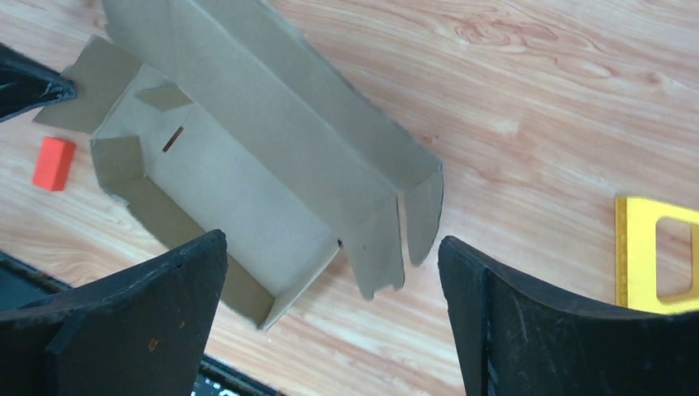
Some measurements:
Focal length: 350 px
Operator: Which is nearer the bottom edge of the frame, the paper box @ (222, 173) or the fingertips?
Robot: The fingertips are nearer the bottom of the frame than the paper box @ (222, 173).
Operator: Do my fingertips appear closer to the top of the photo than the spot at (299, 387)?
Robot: Yes.
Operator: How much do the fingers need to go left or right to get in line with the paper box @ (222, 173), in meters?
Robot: Best guess: 0.111 m left.
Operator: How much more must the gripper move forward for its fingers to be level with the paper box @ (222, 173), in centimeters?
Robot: About 14.7 cm.
